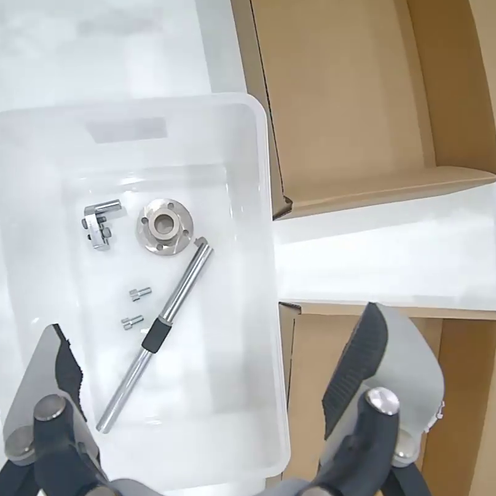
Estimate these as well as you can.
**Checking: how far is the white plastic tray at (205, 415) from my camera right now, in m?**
Roughly 0.328 m

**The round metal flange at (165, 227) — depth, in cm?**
Roughly 30.4 cm

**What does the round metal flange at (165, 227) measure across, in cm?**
Roughly 5.8 cm

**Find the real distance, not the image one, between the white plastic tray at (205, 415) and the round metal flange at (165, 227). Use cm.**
Roughly 20.9 cm

